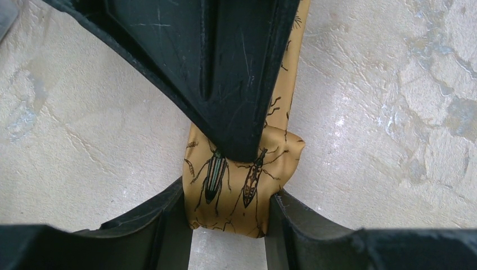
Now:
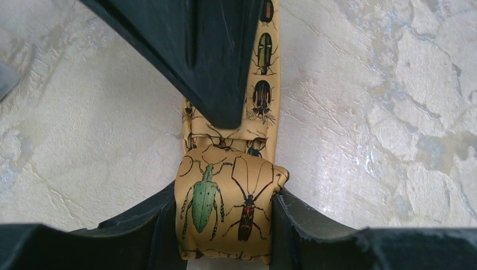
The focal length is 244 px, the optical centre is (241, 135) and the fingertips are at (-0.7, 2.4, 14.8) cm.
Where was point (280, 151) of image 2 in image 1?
[299, 107]
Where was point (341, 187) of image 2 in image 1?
[358, 147]
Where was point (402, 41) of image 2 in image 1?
out of view
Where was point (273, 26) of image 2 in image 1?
out of view
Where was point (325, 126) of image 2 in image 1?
[351, 82]
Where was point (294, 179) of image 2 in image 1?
[311, 136]
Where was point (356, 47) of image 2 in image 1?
out of view
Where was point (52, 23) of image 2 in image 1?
out of view
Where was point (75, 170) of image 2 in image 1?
[91, 116]
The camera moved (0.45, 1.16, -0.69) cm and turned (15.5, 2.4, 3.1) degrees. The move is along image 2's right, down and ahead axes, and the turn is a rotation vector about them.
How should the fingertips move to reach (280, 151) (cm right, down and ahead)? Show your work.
Match in image 1: (299, 107)
Lens distortion: small
With the camera's turn undone = (299, 107) rotated by (-15.5, -2.4, -3.1) degrees = (289, 171)
Parallax in y = 171 − 151 = 20 px
Pixels from centre = 171 − 135 = 36 px
Depth = (focal length × move down − pixels from centre × move ahead) / parallax = (244 × 1.16 − 36 × (-0.69)) / 20 = (283.04 − (-24.84)) / 20 = 307.88 / 20 = 15.4 cm
Right of the camera = (x − centre x) × depth / focal length = (280 − 241) × 15.4 / 244 = 2.5 cm
Down from the camera = (y − centre y) × depth / focal length = (151 − 135) × 15.4 / 244 = 1.0 cm
Offset = (right, down, depth) − fingertips = (2.5, 1.0, 15.4) − (-0.7, 2.4, 14.8) = (3.2, -1.4, 0.6) cm
Between the fingers? maybe
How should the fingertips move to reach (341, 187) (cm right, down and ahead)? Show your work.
Match in image 1: (358, 147)
Lens distortion: small
With the camera's turn undone = (358, 147) rotated by (-15.5, -2.4, -3.1) degrees = (353, 208)
Parallax in y = 208 − 187 = 21 px
Pixels from centre = 208 − 135 = 73 px
Depth = (focal length × move down − pixels from centre × move ahead) / parallax = (244 × 1.16 − 73 × (-0.69)) / 21 = (283.04 − (-50.37)) / 21 = 333.41 / 21 = 15.9 cm
Right of the camera = (x − centre x) × depth / focal length = (341 − 241) × 15.9 / 244 = 6.5 cm
Down from the camera = (y − centre y) × depth / focal length = (187 − 135) × 15.9 / 244 = 3.4 cm
Offset = (right, down, depth) − fingertips = (6.5, 3.4, 15.9) − (-0.7, 2.4, 14.8) = (7.2, 1.0, 1.1) cm
Between the fingers? no
